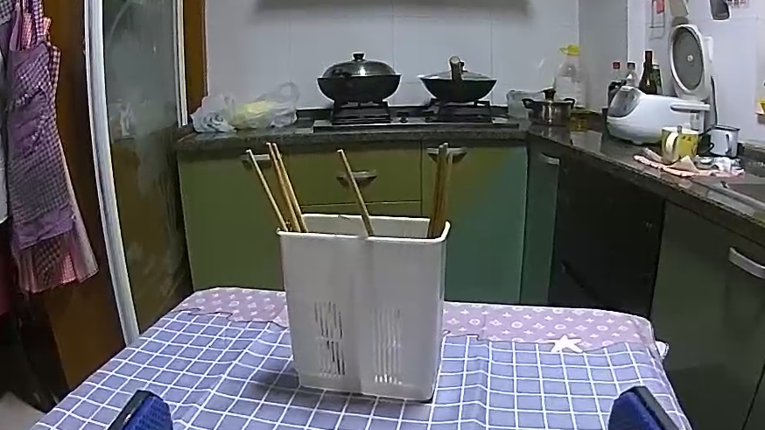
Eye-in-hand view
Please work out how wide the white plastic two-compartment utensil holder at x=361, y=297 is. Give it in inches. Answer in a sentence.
The width across the white plastic two-compartment utensil holder at x=361, y=297 works out to 5.5 inches.
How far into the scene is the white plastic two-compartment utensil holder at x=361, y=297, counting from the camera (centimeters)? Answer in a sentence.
Along the camera's viewing axis, the white plastic two-compartment utensil holder at x=361, y=297 is 45.9 centimeters out.
